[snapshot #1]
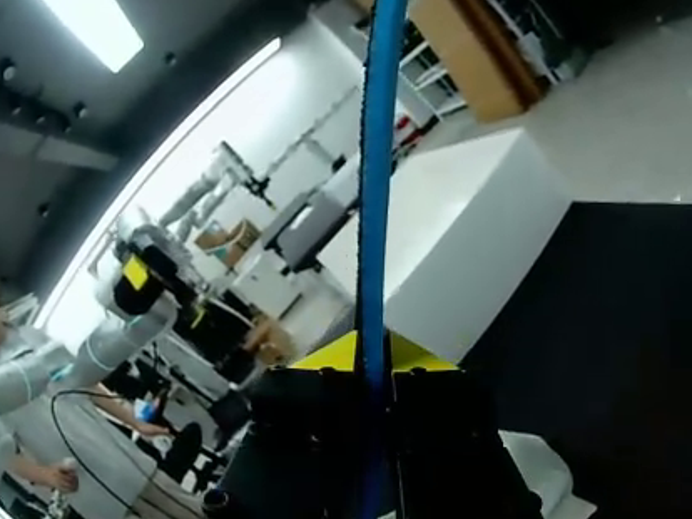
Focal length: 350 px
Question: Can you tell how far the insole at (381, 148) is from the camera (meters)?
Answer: Close to 0.08m.

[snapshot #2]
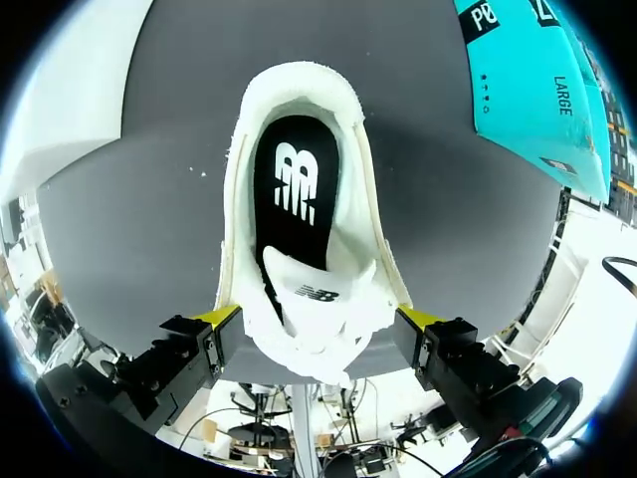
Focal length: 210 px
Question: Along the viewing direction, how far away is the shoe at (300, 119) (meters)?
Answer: Somewhere near 0.12m.

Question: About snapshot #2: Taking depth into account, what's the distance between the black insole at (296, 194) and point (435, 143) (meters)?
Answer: That's roughly 0.15m.

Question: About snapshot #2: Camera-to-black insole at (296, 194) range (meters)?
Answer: Somewhere near 0.15m.

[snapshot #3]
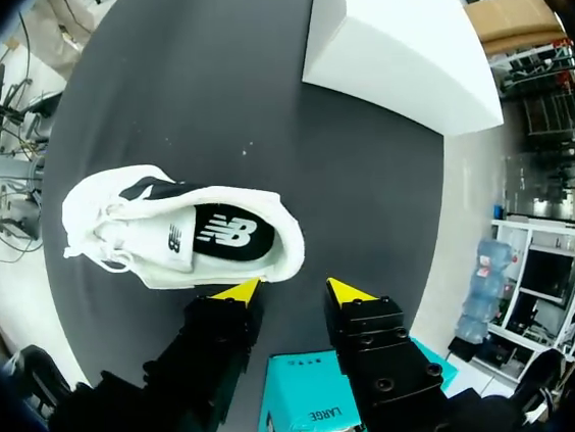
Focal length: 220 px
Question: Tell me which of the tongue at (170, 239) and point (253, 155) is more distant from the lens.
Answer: It's point (253, 155).

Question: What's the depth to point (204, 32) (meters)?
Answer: Its depth is about 0.21m.

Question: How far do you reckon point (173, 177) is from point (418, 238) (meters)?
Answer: I get 0.39m.

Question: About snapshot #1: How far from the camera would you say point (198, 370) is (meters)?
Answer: It's roughly 2.05m from the lens.

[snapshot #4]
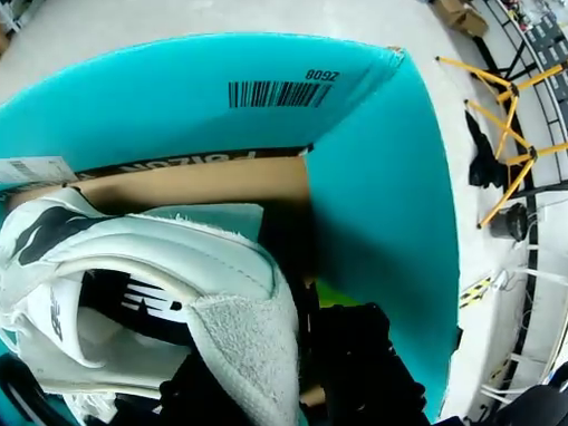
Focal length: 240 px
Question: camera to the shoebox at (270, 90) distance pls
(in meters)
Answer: It's 0.09m away.

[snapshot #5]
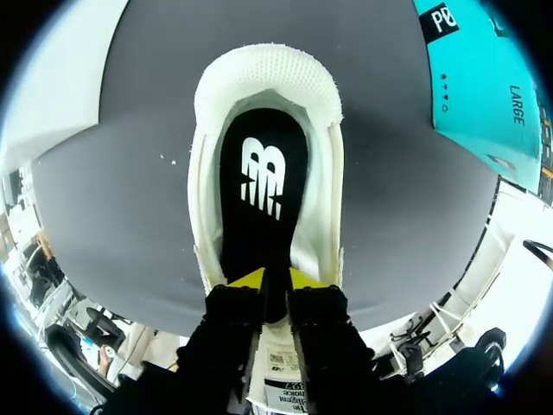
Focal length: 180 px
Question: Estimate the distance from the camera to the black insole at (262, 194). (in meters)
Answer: Estimated at 0.12m.

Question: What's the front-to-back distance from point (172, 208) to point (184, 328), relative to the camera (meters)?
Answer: I'd say 0.09m.

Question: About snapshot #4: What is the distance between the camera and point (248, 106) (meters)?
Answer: That's 0.10m.

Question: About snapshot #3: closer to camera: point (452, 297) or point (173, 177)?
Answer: Pretty sure it's point (173, 177).

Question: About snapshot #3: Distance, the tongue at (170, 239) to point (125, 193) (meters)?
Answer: Estimated: 0.07m.

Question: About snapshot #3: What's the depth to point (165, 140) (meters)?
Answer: It's 0.22m away.

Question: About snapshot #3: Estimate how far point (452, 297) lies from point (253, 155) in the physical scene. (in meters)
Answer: I get 2.24m.

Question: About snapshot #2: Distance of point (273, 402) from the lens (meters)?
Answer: Looks like 1.48m.

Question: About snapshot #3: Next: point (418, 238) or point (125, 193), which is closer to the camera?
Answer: Point (125, 193), I think.

